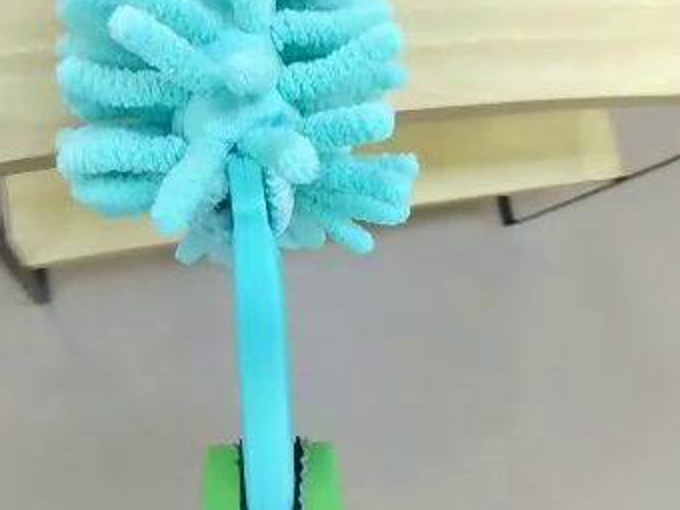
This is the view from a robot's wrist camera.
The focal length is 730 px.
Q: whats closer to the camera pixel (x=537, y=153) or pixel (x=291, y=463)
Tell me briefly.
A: Of pixel (x=291, y=463) and pixel (x=537, y=153), the one nearer the lens is pixel (x=291, y=463).
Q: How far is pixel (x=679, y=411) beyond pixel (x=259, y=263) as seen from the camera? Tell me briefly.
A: Pixel (x=679, y=411) is more remote from the camera than pixel (x=259, y=263) by 52.9 centimeters.
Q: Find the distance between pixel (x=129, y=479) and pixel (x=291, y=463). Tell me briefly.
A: Measured point to point, pixel (x=129, y=479) and pixel (x=291, y=463) are 41.7 centimeters apart.
